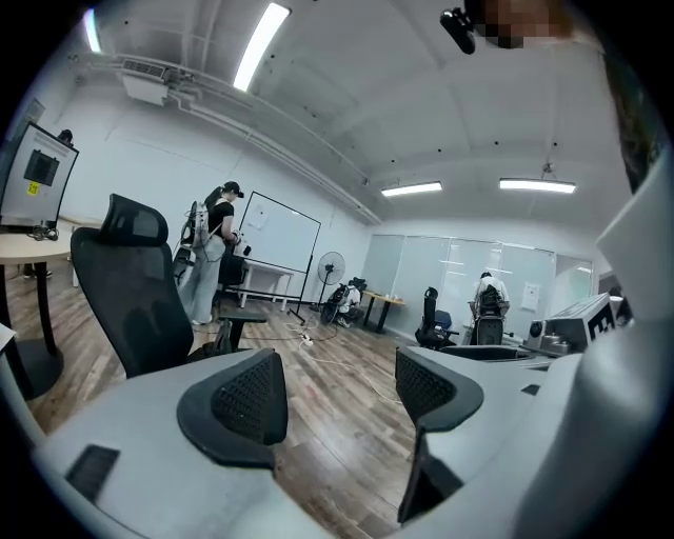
Input: Let me know the depth of the surface at [325, 253]. No need to be exact.
Output: Approx. 390 cm.
Input: Tell me the distance from the viewpoint to the surface at [394, 306]. No need to be exact.
Output: Approx. 367 cm.
Input: What is the true 3D distance from the surface at [474, 222] to the surface at [325, 253]? No need to be exact.
Output: Approx. 356 cm.
